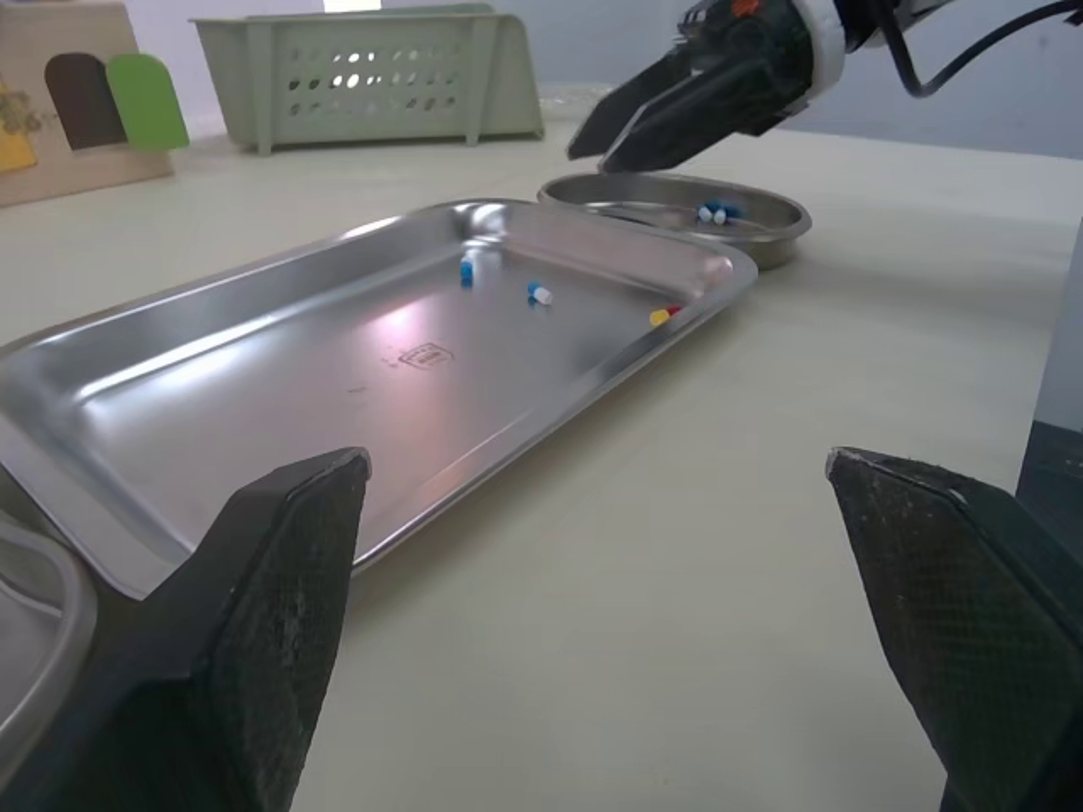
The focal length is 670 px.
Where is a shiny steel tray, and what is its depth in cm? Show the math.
Pixel: (153, 406)
Edges: (38, 504), (754, 265)
Size in the image = sqrt((754 - 38)**2 + (504 - 265)**2) = 755 px
Actual size ~ 30.1 cm
Distance = focal length * actual size / size in the image = 670 * 30.1 / 755 = 26.7 cm
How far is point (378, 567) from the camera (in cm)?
19.3
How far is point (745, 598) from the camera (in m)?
0.183
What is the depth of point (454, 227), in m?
0.432
